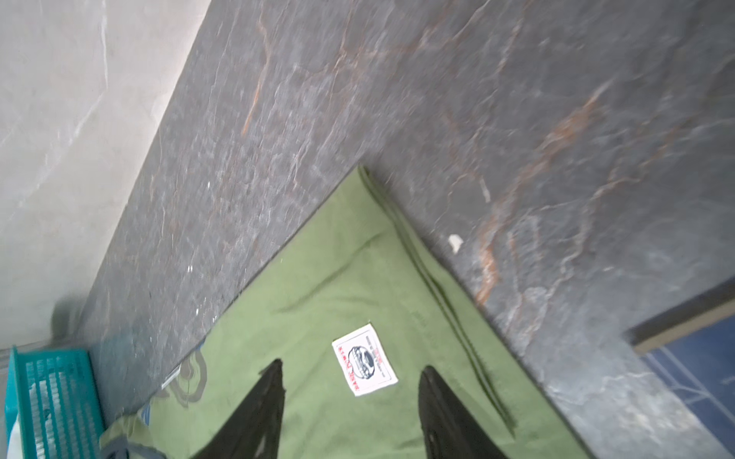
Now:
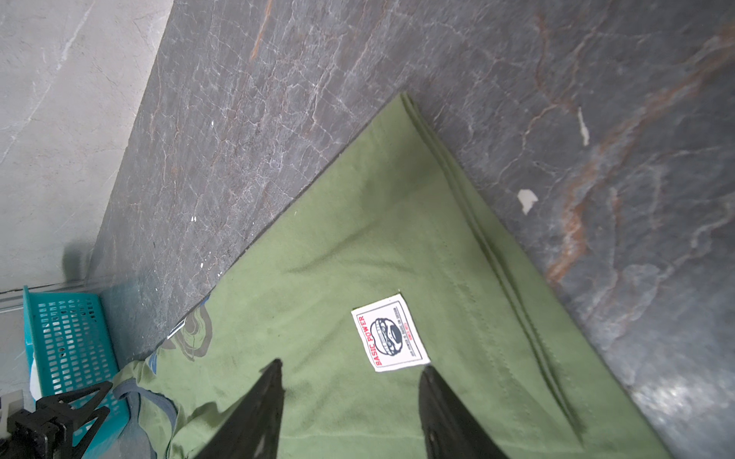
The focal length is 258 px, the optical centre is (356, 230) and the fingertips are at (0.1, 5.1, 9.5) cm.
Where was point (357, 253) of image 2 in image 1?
[333, 291]
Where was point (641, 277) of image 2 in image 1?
[536, 297]
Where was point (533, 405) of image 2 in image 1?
[476, 407]
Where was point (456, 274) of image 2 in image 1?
[409, 304]
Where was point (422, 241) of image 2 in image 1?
[383, 279]
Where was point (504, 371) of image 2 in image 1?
[454, 381]
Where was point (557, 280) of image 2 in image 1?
[482, 303]
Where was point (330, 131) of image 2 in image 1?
[308, 191]
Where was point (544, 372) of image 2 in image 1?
[480, 379]
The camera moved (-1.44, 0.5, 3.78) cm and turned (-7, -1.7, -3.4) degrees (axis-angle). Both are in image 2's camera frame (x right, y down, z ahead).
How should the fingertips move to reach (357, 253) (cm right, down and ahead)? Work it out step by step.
In image 1: (333, 291)
Lens distortion: small
Corrected for the turn = (333, 291) rotated by (7, 1.7, 3.4) degrees = (339, 257)
Disparity in x = 339 − 357 = -18 px
Pixels from centre = 339 − 356 = -17 px
Depth = (focal length × move right − pixels from centre × move ahead) / disparity = (258 × (-1.44) − (-17) × 3.78) / (-18) = (-371.52 − (-64.26)) / (-18) = -307.26 / (-18) = 17.1 cm
Right of the camera = (x − centre x) × depth / focal length = (357 − 356) × 17.1 / 258 = 0.1 cm
Down from the camera = (y − centre y) × depth / focal length = (253 − 230) × 17.1 / 258 = 1.5 cm
Offset = (right, down, depth) − fingertips = (0.1, 1.5, 17.1) − (0.1, 5.1, 9.5) = (0.0, -3.6, 7.6) cm
Between the fingers? no
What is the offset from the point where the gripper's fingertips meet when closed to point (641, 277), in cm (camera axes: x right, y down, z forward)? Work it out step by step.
In image 1: (536, 297)
Lens distortion: small
Corrected for the turn = (536, 297) rotated by (7, 1.7, 3.4) degrees = (539, 276)
Disparity in x = 539 − 641 = -102 px
Pixels from centre = 539 − 356 = 183 px
Depth = (focal length × move right − pixels from centre × move ahead) / disparity = (258 × (-1.44) − 183 × 3.78) / (-102) = (-371.52 − 691.74) / (-102) = -1063.26 / (-102) = 10.4 cm
Right of the camera = (x − centre x) × depth / focal length = (641 − 356) × 10.4 / 258 = 11.5 cm
Down from the camera = (y − centre y) × depth / focal length = (277 − 230) × 10.4 / 258 = 1.9 cm
Offset = (right, down, depth) − fingertips = (11.5, 1.9, 10.4) − (0.1, 5.1, 9.5) = (11.4, -3.2, 0.9) cm
Between the fingers? no
